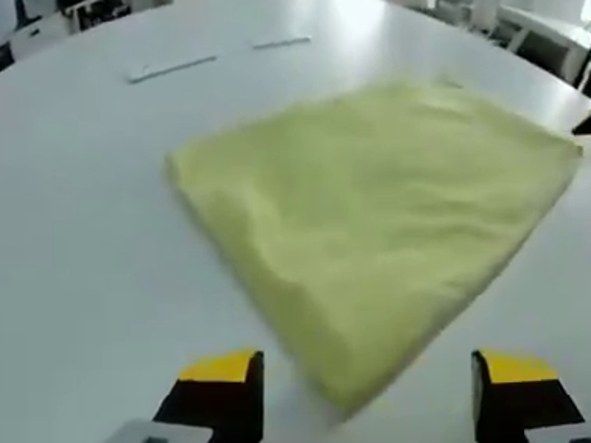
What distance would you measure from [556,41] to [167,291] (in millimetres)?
2271

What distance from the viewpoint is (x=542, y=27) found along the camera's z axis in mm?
1355

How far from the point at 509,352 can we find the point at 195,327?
17.8 cm

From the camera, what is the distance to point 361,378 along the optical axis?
14.8 centimetres

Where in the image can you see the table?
[25, 269]

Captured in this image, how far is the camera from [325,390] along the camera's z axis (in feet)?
0.478

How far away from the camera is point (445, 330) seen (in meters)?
0.162

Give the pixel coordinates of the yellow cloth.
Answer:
[372,205]

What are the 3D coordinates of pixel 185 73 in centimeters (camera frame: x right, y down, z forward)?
(-15.2, -18.8, 38.8)

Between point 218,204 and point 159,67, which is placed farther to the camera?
point 159,67

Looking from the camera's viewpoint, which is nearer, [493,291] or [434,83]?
[493,291]

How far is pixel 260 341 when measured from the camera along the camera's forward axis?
169mm

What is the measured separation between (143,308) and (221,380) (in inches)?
4.60

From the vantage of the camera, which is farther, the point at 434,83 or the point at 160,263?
the point at 434,83

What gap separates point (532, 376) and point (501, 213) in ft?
0.601

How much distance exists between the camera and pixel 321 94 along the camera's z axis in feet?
1.122

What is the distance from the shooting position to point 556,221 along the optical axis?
214mm

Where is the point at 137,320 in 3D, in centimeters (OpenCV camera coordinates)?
(-9.8, 5.9, 17.9)

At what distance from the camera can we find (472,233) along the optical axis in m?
0.211
